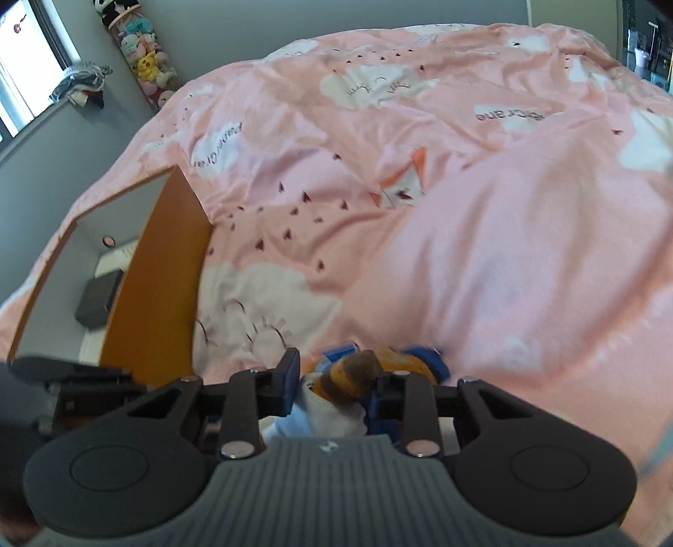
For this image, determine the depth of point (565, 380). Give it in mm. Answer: 116 mm.
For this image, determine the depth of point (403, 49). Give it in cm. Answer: 55.8 cm.
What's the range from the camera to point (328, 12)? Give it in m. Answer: 1.393 m.
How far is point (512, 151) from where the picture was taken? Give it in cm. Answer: 21.7 cm.
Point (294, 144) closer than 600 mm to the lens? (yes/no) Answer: Yes.
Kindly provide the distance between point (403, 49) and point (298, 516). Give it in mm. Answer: 783 mm.
